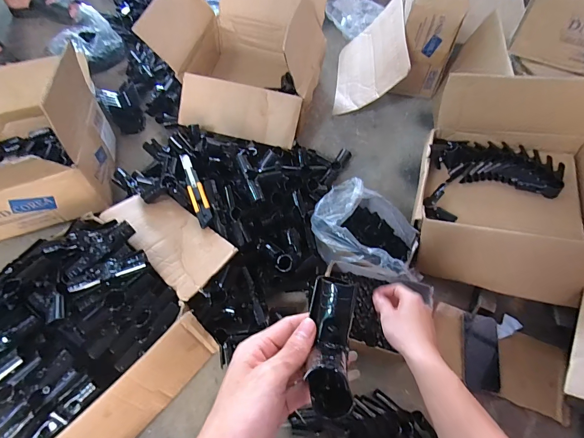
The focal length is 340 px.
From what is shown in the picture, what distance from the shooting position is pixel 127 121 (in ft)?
3.140

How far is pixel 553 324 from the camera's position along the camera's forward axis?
2.213 feet

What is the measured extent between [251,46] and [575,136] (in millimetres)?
892

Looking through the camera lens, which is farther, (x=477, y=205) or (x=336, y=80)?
(x=336, y=80)

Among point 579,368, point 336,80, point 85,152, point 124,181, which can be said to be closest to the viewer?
point 579,368

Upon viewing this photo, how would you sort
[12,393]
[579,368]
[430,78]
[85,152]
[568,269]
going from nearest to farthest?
1. [12,393]
2. [579,368]
3. [568,269]
4. [85,152]
5. [430,78]

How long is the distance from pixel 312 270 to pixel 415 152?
1.633 ft

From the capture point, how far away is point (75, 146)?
0.698 metres

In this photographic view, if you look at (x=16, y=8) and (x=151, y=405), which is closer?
(x=151, y=405)

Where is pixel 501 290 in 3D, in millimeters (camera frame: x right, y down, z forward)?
(435, 149, 709)

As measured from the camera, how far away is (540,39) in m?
0.713

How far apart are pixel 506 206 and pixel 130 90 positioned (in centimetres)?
103.0

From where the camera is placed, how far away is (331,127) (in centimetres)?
99.9

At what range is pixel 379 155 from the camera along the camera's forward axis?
0.960 meters

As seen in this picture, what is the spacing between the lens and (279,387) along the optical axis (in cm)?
24.6

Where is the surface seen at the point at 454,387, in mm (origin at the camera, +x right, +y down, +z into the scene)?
(193, 200, 405)

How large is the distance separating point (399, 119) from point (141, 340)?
2.987ft

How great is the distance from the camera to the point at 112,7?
1242 millimetres

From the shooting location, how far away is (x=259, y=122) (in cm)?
88.2

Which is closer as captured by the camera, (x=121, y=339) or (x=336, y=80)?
(x=121, y=339)

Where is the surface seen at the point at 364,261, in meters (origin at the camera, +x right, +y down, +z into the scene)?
(0.146, 0.085, 0.684)

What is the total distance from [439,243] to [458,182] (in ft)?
0.573

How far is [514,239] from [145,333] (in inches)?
27.88
